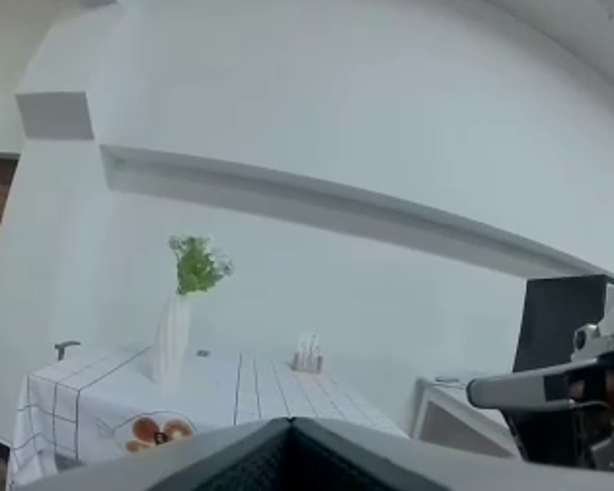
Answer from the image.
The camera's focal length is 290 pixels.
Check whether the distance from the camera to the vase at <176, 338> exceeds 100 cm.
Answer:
No.
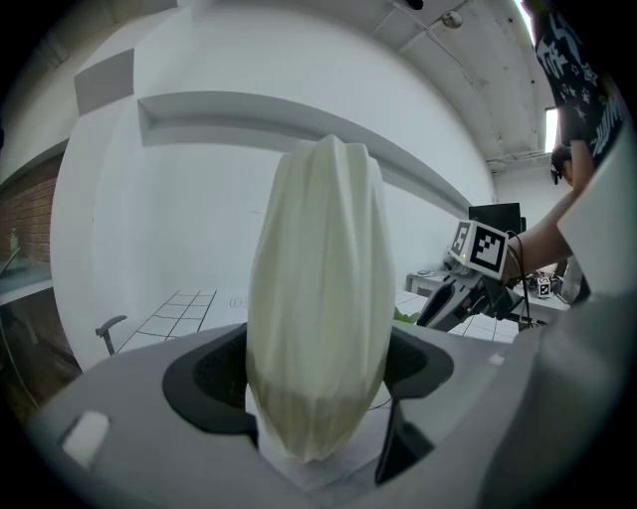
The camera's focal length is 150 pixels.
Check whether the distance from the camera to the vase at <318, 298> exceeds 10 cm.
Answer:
No.
